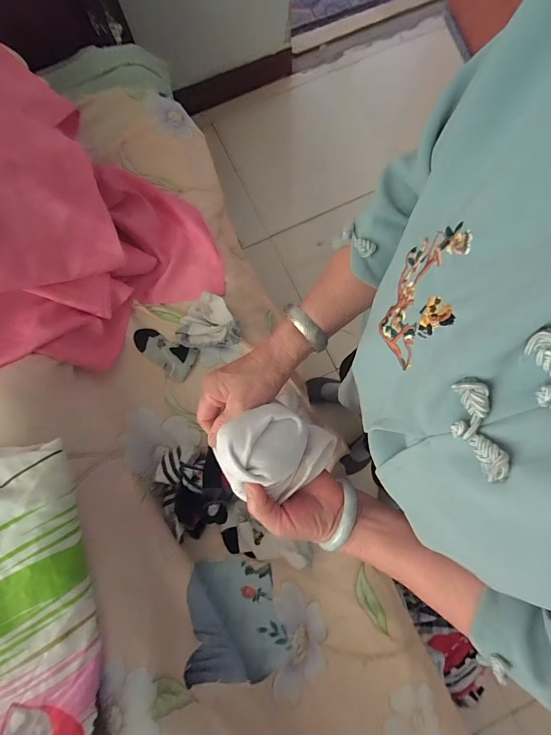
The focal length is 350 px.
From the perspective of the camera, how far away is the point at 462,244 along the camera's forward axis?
192mm

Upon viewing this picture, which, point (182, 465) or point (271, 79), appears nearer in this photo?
point (182, 465)

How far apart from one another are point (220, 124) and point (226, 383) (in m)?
1.505

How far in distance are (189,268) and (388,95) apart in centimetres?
142.6

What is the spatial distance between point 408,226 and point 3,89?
0.697 m

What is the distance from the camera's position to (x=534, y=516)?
16.5 cm

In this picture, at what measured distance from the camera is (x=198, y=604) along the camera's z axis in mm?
587

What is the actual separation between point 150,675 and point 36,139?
80.8 centimetres

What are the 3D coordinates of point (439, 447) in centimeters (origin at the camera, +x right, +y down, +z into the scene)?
(9.8, 4.8, 21.0)

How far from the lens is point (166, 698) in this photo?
0.453m

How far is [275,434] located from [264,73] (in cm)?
168.1

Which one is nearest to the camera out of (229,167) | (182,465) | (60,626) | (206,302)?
(60,626)

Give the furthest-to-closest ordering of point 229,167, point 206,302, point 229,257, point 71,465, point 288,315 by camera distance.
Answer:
point 229,167 > point 229,257 > point 206,302 > point 71,465 > point 288,315

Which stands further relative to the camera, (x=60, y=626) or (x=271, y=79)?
(x=271, y=79)

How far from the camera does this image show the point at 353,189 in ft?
5.545

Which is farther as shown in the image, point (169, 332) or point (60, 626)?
point (169, 332)

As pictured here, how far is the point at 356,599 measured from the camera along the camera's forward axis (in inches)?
25.38

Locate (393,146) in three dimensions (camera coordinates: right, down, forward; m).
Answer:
(0.552, -1.030, 1.646)

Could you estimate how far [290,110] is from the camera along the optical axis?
1.525 metres

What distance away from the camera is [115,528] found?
0.555 metres

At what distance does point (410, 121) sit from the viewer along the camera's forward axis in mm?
1600

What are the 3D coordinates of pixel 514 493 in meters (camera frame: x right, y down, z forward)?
(0.114, 0.060, 0.168)

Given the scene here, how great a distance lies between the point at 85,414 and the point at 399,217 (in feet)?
1.863
